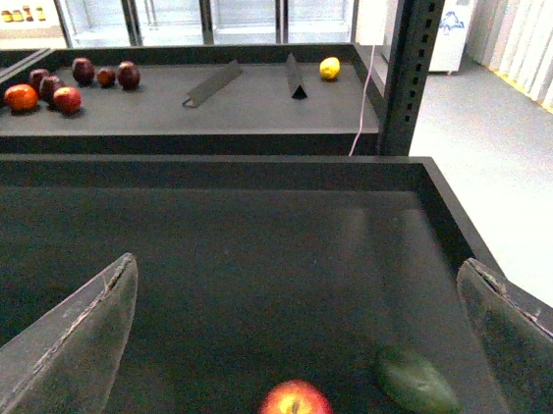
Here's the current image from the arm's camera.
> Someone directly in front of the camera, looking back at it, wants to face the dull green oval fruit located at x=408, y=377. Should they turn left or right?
left
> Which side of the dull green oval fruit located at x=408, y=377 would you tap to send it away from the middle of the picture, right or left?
left
